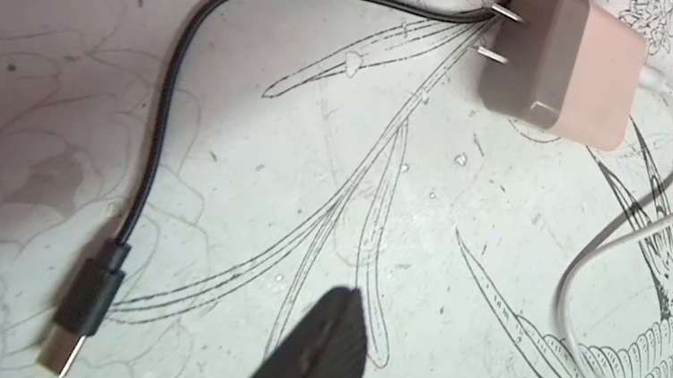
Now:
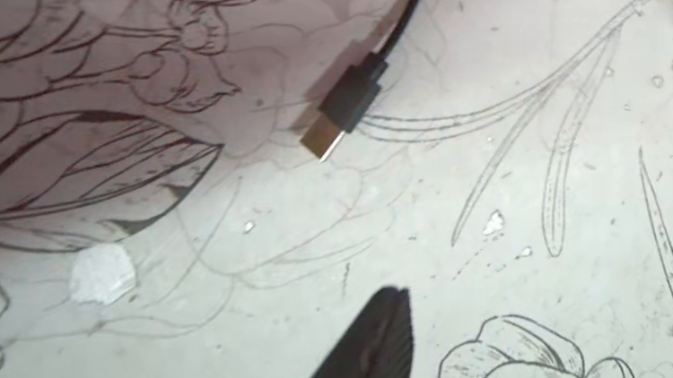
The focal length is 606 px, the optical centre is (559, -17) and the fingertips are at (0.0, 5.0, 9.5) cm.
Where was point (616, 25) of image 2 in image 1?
[402, 120]
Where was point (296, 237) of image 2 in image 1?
out of view
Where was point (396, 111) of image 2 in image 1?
[157, 286]
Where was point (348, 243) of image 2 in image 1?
out of view
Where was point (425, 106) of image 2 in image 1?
[192, 270]
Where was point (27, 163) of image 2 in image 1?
out of view
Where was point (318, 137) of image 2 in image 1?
[57, 350]
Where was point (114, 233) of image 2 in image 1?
out of view
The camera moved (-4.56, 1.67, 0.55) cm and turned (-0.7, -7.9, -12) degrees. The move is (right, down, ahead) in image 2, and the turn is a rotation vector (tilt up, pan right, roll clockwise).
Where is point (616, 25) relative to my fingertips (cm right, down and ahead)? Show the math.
Same point in image 1: (402, 120)
Lens distortion: small
Without the rotation = (402, 120) rotated by (0.7, 7.9, 12) degrees = (465, 83)
Parallax in x = 465 - 616 = -151 px
Pixels from centre = 465 - 559 = -94 px
Depth = (focal length * move right - pixels from centre * move ahead) / parallax = (606 * (-4.56) - (-94) * 0.55) / (-151) = (-2763.36 - (-51.7)) / (-151) = -2711.66 / (-151) = 18.0 cm
Right of the camera = (x - centre x) * depth / focal length = (616 - 559) * 18.0 / 606 = 1.7 cm
Down from the camera = (y - centre y) * depth / focal length = (25 - (-17)) * 18.0 / 606 = 1.2 cm
From the fingertips = (right, down, depth) - fingertips = (1.7, 1.2, 18.0) - (0.0, 5.0, 9.5) = (1.7, -3.8, 8.5) cm
Is that point where the fingertips would close? no
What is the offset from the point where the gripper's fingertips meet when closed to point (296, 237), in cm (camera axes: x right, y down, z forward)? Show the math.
Same point in image 1: out of view, so can't triangulate
Estimated depth ~ 14.3 cm
Right of the camera ~ -6.2 cm
Down from the camera ~ 5.6 cm
From the fingertips = (right, down, depth) - fingertips = (-6.2, 5.6, 14.3) - (0.0, 5.0, 9.5) = (-6.2, 0.6, 4.8) cm
Is that point where the fingertips would close? no
